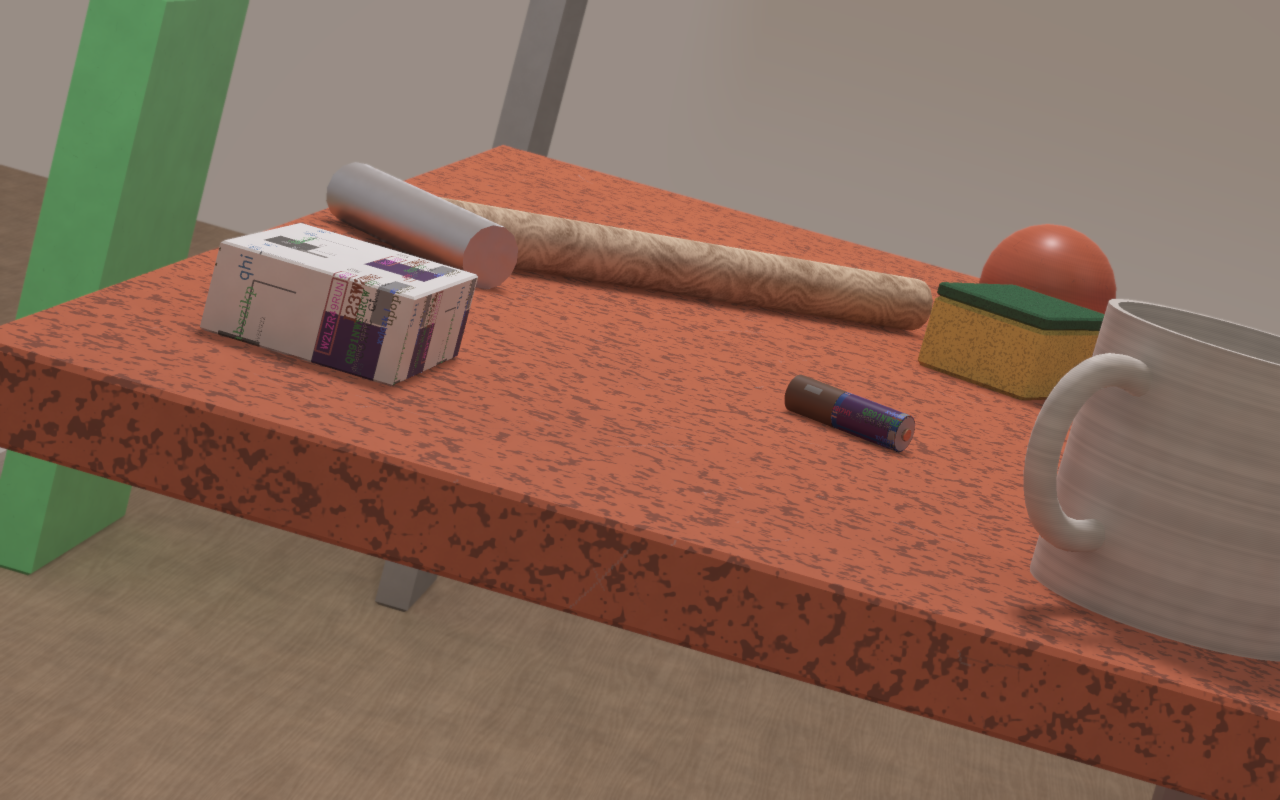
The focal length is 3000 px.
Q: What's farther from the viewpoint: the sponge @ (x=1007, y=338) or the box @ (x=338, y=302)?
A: the sponge
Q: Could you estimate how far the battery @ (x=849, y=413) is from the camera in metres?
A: 1.11 meters
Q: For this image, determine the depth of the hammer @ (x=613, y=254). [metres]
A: 1.31 meters
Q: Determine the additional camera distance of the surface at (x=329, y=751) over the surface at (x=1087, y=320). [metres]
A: 1.50 meters
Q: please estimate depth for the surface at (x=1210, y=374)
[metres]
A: 0.89 meters
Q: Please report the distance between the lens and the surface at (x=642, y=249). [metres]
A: 1.32 meters
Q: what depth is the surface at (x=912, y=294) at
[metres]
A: 1.43 meters
